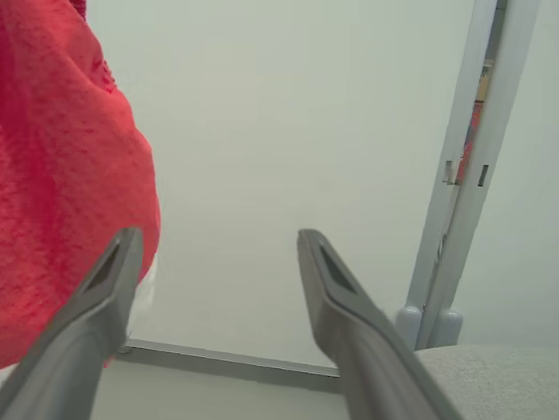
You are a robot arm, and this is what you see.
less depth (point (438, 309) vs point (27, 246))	point (27, 246)
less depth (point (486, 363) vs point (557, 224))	point (486, 363)
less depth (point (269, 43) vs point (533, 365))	point (533, 365)
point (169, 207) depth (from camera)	69.4 centimetres
